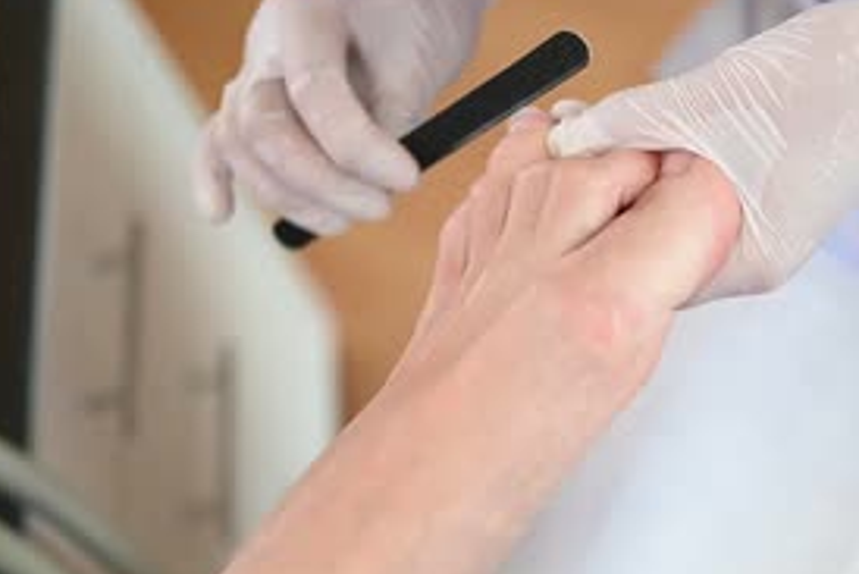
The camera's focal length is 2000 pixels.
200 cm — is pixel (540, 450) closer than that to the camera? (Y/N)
Y

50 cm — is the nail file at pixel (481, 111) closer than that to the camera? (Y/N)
N

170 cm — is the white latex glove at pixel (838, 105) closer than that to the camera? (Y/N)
Y

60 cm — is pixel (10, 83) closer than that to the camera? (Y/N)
N

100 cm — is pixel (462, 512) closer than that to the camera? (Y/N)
Y

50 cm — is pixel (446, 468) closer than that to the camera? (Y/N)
N

